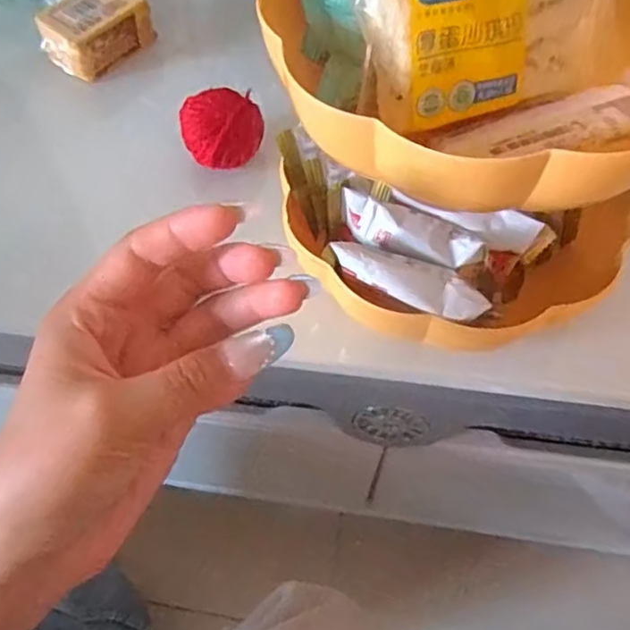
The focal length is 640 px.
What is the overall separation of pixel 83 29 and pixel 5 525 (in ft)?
1.241

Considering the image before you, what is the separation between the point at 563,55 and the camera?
256mm

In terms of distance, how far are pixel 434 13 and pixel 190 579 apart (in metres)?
0.706

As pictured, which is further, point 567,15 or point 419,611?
point 419,611

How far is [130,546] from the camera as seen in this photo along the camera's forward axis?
734 millimetres

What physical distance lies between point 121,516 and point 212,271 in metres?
0.089

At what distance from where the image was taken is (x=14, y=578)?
195 mm

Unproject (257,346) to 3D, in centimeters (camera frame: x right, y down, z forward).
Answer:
(-1.8, 0.9, 19.8)

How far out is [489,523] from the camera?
643mm

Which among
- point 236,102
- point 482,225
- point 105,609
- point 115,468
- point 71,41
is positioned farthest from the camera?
point 105,609

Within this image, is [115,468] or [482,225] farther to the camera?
[482,225]

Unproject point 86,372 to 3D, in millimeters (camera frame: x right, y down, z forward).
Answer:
(-74, 18, 202)

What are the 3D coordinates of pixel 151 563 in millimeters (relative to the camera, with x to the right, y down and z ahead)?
(-190, 285, 745)

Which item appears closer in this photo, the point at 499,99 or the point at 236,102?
the point at 499,99

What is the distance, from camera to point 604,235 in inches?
13.83

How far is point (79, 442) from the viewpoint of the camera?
0.610ft

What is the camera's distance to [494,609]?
79.6 cm

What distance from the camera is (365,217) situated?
32.1 centimetres

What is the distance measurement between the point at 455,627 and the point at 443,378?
0.532 m

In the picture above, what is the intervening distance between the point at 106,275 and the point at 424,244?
0.524 ft

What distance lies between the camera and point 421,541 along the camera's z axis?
0.801m

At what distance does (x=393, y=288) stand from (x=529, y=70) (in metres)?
0.108

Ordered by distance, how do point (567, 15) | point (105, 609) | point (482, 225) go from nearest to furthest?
1. point (567, 15)
2. point (482, 225)
3. point (105, 609)
